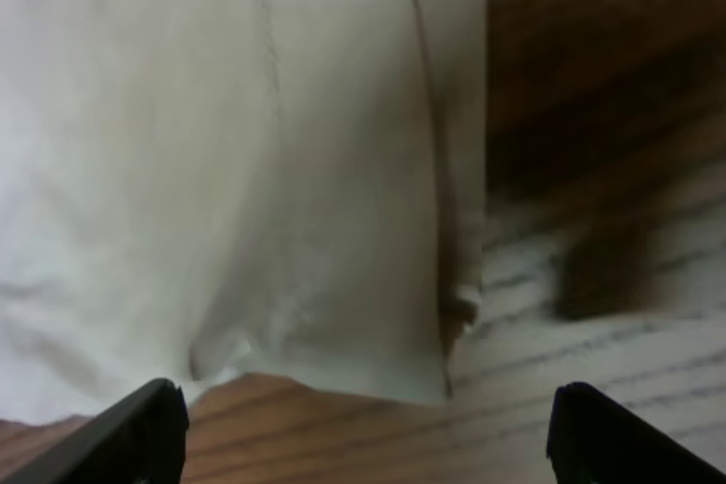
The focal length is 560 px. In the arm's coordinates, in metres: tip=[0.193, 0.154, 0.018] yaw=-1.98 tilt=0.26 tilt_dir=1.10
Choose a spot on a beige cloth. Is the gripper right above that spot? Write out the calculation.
Beige cloth: pixel (152, 85)
Where the gripper would land: (400, 316)
Error right in the image ≈ -0.055 m
Error up in the image ≈ 0.046 m
Image right, in the arm's axes = (cos(yaw), sin(yaw)) = (cos(-1.98), sin(-1.98)) = (-0.398, -0.917)
Image up, in the arm's axes = (-sin(yaw), cos(yaw)) = (0.917, -0.398)
Move = error right × image right + error up × image up = -0.055 × (-0.398, -0.917) + 0.046 × (0.917, -0.398) = (0.064, 0.032) m
New position = tip + move = (0.193, 0.154) + (0.064, 0.032) = (0.257, 0.186) m
Distance to move = √(0.064² + 0.032²) = 0.072 m
Lined up (within 0.02 m)? 0.072 ≥ 0.02, so no
